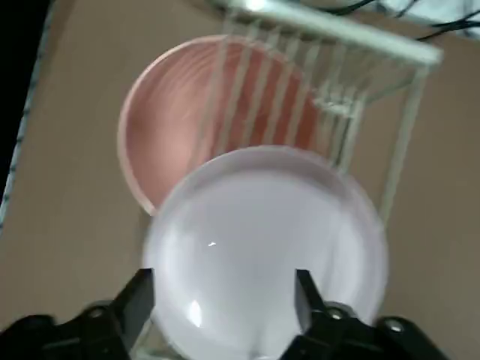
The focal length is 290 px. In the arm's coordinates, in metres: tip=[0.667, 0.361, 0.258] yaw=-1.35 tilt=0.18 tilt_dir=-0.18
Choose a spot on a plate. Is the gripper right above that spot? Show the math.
Plate: pixel (263, 247)
Where the gripper would land: (225, 249)
Gap right in the image: about 0.031 m
Gap up in the image: about 0.001 m
Image right, in the arm's axes = (cos(yaw), sin(yaw)) = (cos(-1.35), sin(-1.35)) = (0.219, -0.976)
Image up, in the arm's axes = (-sin(yaw), cos(yaw)) = (0.976, 0.219)
Move = gap right * image right + gap up * image up = 0.031 * (0.219, -0.976) + 0.001 * (0.976, 0.219) = (0.008, -0.030) m
Goal = tip + move = (0.667, 0.361) + (0.008, -0.030) = (0.675, 0.331) m
Length of the move = sqrt(0.008^2 + (-0.030)^2) = 0.031 m
Lined up (within 0.02 m)? 0.031 >= 0.02, so no
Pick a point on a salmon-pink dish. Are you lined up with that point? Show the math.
Salmon-pink dish: pixel (188, 113)
Where the gripper would land: (225, 249)
Gap right in the image: about -0.044 m
Gap up in the image: about 0.144 m
Image right, in the arm's axes = (cos(yaw), sin(yaw)) = (cos(-1.35), sin(-1.35)) = (0.219, -0.976)
Image up, in the arm's axes = (-sin(yaw), cos(yaw)) = (0.976, 0.219)
Move = gap right * image right + gap up * image up = -0.044 * (0.219, -0.976) + 0.144 * (0.976, 0.219) = (0.131, 0.074) m
Goal = tip + move = (0.667, 0.361) + (0.131, 0.074) = (0.798, 0.435) m
Length of the move = sqrt(0.131^2 + 0.074^2) = 0.150 m
Lined up (within 0.02 m)? 0.150 >= 0.02, so no
